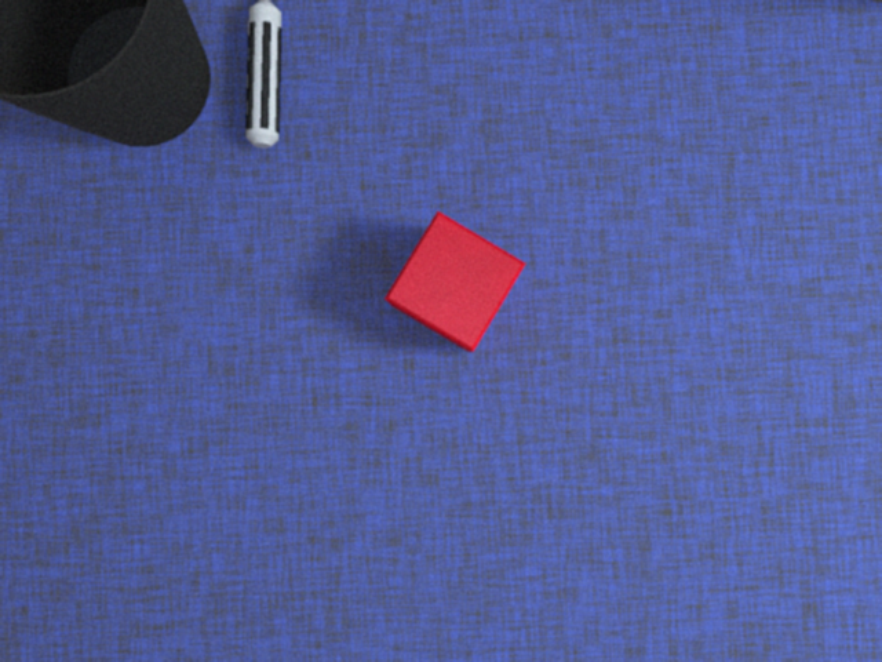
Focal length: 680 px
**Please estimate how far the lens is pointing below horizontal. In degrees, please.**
88 degrees

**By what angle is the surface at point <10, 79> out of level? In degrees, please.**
83 degrees

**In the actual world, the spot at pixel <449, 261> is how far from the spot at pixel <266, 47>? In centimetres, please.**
11.9 cm

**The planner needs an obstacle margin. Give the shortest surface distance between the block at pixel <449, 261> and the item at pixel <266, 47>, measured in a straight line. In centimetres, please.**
7.5 cm

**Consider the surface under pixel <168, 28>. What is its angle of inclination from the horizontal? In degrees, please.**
84 degrees

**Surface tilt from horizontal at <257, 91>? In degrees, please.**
8 degrees

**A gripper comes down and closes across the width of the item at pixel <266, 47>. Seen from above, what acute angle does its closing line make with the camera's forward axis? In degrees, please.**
89 degrees

